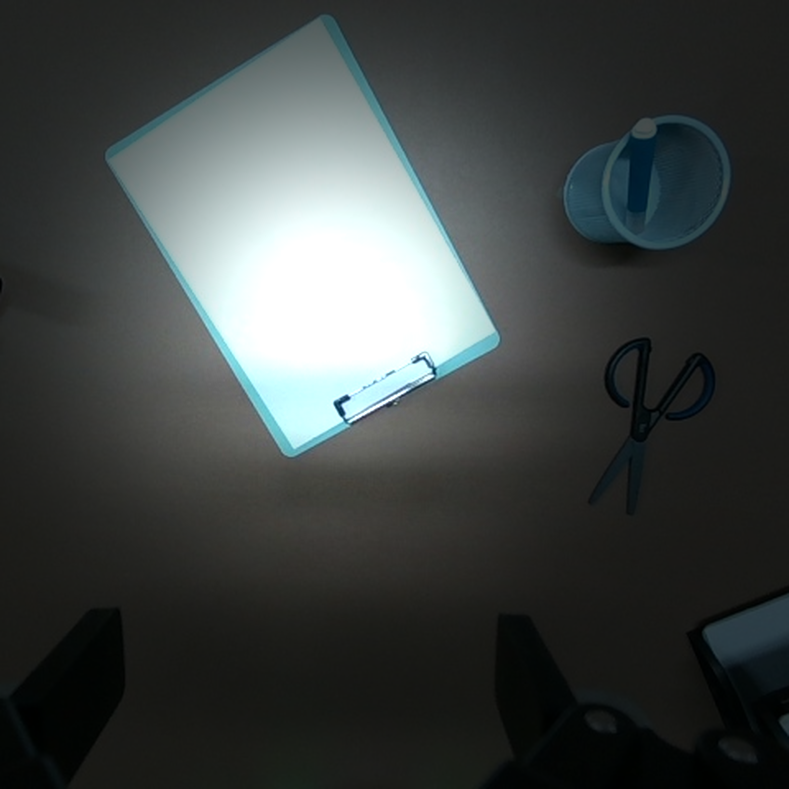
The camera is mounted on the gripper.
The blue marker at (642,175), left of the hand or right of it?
right
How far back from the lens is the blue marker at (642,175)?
Approximately 46.0 cm.
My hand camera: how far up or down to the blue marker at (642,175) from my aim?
18.6 cm up in the tool frame.
